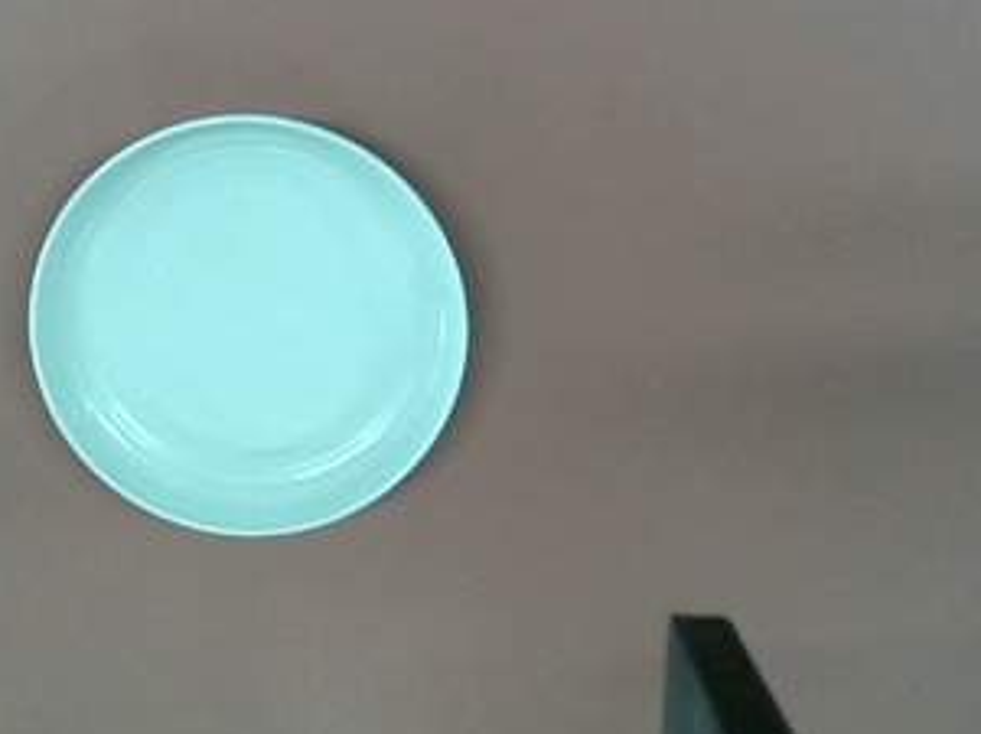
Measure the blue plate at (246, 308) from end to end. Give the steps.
True size ≈ 19.9 cm
Edge pixels: (30, 324), (467, 324)
Apparent size = 467 - 30 = 437 px
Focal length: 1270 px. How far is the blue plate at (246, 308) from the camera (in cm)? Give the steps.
Depth = focal length × true size / apparent size = 1270 × 19.9 / 437 = 57.8 cm
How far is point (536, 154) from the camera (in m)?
0.581
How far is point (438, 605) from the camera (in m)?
0.623
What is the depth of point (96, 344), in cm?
59.1
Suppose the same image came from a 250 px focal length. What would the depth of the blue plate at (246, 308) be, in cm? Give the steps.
Depth = focal length × true size / apparent size = 250 × 19.9 / 437 = 11.4 cm
